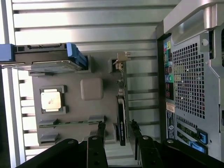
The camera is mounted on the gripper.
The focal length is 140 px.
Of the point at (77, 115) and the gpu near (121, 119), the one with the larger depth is the point at (77, 115).
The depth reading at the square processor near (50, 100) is 0.303 m.
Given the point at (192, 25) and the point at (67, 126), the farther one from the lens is the point at (67, 126).
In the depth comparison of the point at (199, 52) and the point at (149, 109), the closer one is the point at (199, 52).
